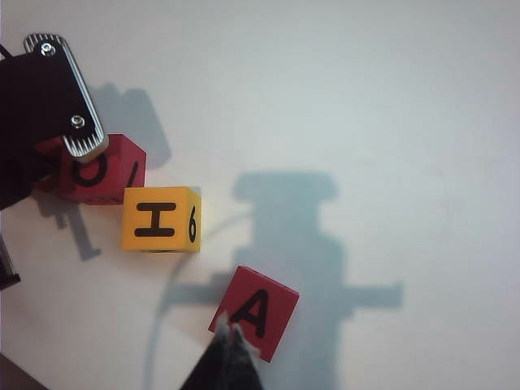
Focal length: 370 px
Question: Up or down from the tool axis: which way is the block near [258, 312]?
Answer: Down.

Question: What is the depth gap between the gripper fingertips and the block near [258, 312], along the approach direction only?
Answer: 0.122 metres.

